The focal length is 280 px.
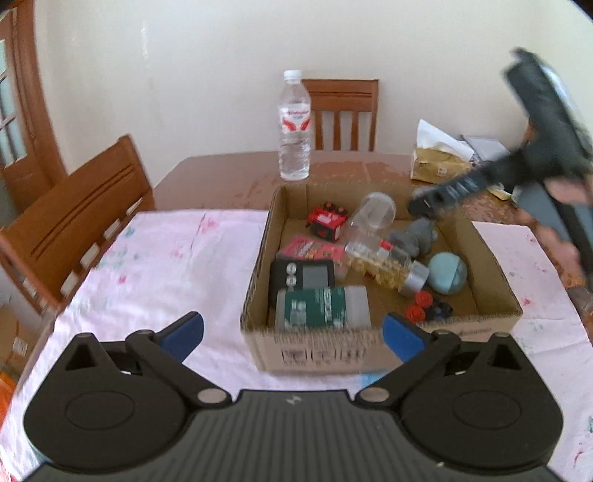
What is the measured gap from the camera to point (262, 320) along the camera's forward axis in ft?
0.812

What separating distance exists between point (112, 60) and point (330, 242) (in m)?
1.534

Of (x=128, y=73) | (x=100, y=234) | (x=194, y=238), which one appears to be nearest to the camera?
(x=194, y=238)

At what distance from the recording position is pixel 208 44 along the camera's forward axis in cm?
96.1

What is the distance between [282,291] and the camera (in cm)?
25.1

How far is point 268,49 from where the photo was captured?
3.220ft

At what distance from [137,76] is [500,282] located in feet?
5.218

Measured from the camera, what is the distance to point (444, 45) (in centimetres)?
86.4

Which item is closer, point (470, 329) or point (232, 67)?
point (470, 329)

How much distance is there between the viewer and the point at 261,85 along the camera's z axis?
1.094 m

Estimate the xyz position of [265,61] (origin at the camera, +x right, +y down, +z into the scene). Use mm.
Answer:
(-125, -830, 1019)

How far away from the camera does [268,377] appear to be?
0.786 feet

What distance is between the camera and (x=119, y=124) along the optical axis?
121.1 cm

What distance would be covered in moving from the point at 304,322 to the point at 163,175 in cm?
148.6

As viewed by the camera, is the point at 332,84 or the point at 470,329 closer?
the point at 470,329

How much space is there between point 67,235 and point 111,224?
11.8cm

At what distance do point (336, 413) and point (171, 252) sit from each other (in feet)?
1.258

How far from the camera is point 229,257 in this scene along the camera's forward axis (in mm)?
369

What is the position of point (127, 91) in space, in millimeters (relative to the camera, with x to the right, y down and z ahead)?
(-881, -830, 1090)

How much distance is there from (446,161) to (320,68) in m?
0.845

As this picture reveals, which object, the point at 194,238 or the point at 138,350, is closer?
the point at 138,350

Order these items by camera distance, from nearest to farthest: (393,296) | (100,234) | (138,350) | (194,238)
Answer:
(138,350) < (393,296) < (194,238) < (100,234)

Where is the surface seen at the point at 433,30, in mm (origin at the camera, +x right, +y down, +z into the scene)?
(629, -982, 825)
